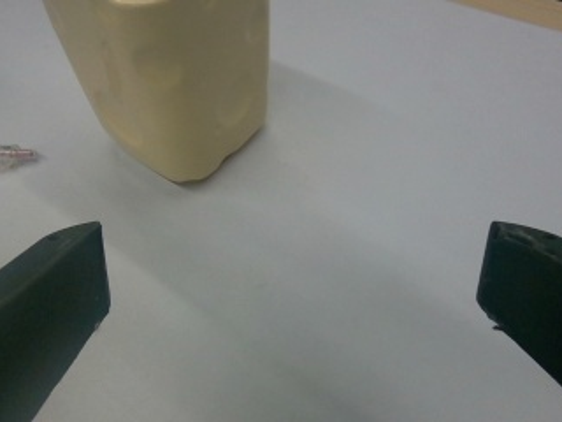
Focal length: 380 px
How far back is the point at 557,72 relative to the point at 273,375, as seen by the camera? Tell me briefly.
It's 121 millimetres deeper.
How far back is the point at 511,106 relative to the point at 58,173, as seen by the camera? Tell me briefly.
It's 44 millimetres deeper.
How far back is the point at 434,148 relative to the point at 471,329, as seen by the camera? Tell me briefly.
It's 62 millimetres deeper.
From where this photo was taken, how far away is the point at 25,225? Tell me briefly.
Roughly 201 millimetres.
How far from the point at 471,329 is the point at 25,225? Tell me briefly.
approx 234 millimetres
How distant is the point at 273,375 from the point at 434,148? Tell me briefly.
About 166 millimetres.
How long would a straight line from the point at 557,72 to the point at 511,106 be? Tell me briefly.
About 56 millimetres.
